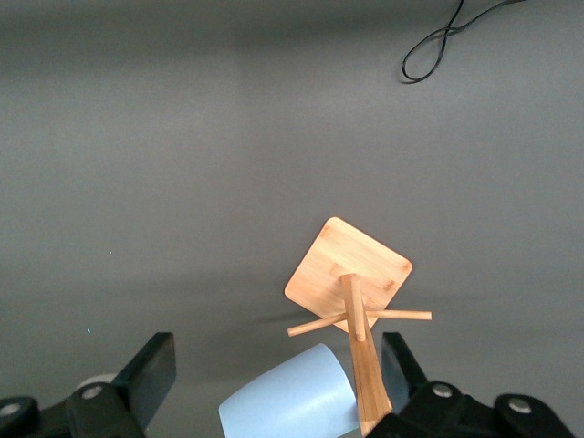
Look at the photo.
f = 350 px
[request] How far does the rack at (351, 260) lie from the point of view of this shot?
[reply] 0.584 meters
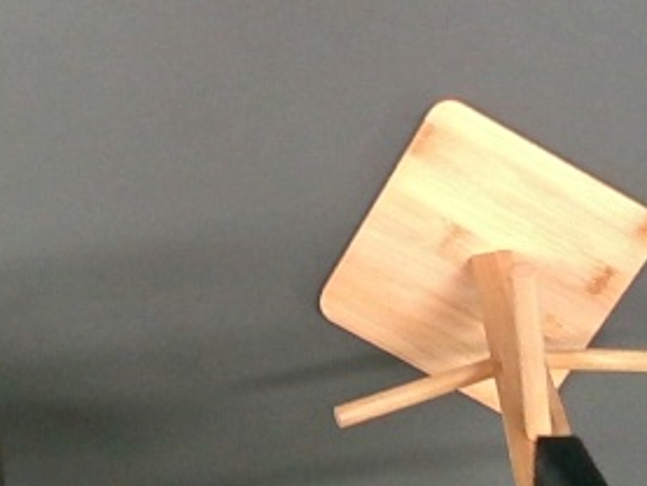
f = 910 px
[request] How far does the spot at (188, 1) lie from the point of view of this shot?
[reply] 0.539 meters
